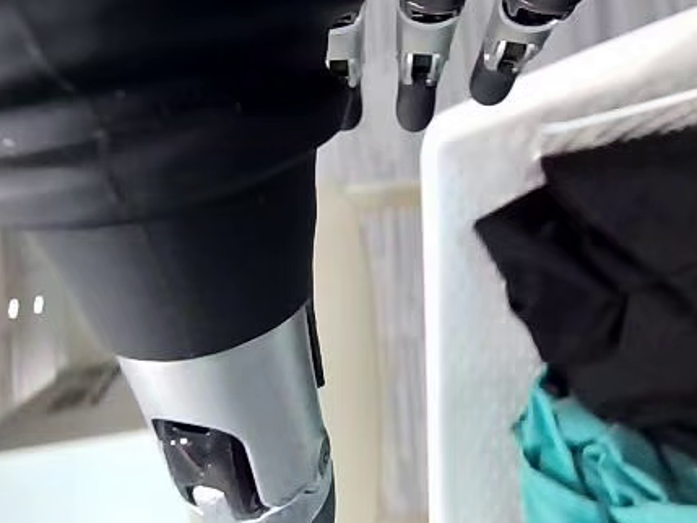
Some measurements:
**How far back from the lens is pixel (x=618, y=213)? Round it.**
Approx. 27 cm

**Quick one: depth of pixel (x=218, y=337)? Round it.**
Approx. 7 cm

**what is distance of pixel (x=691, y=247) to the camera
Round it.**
Approx. 24 cm

